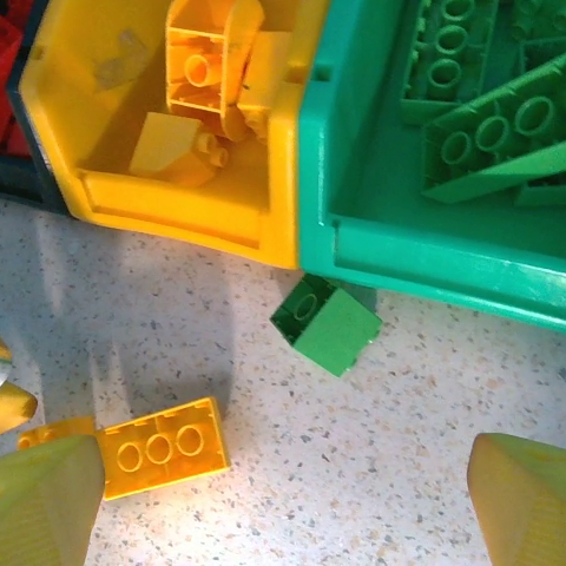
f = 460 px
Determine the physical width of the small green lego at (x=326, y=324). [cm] 4.0 cm
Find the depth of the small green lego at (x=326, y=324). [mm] 187 mm
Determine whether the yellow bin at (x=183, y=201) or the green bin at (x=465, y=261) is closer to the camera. the green bin
